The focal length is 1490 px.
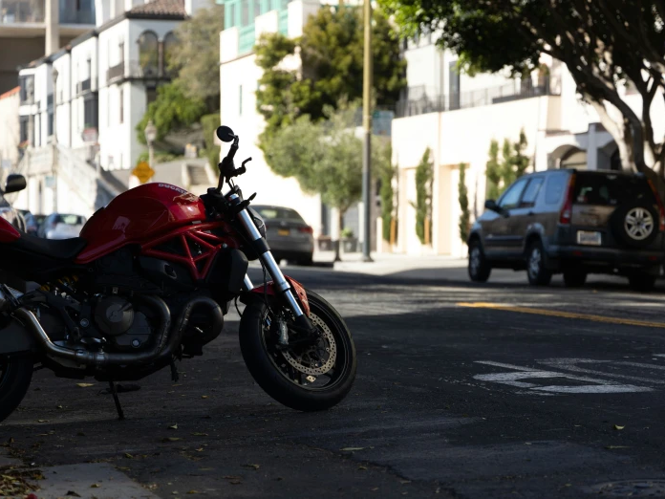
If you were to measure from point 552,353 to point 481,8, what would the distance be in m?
16.6

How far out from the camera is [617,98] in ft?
82.4

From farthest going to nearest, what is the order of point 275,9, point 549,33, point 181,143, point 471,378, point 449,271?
point 181,143 → point 275,9 → point 449,271 → point 549,33 → point 471,378

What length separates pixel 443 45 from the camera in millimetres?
28934

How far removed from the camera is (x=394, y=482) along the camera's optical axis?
6318mm

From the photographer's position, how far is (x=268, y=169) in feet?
200

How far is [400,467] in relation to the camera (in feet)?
21.7

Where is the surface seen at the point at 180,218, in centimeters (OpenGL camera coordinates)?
(-82, 17, -802)

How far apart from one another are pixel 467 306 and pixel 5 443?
34.1 ft

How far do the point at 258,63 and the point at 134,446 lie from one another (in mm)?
48568

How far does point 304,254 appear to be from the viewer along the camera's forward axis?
36289 mm

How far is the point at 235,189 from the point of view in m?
8.33

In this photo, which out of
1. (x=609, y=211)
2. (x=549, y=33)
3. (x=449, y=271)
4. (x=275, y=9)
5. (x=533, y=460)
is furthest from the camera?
(x=275, y=9)

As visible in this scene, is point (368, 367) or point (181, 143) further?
point (181, 143)

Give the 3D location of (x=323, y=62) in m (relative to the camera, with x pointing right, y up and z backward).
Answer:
(-0.33, 6.78, -54.19)

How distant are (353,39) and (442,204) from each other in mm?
10266

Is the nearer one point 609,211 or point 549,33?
point 609,211

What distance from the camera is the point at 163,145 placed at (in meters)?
78.1

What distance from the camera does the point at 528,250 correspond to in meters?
24.0

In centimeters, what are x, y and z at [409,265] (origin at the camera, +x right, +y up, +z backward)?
(187, -38, -3623)

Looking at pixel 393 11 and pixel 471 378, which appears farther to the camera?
pixel 393 11

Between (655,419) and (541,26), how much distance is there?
62.3ft

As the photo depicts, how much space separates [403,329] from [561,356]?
9.51 feet
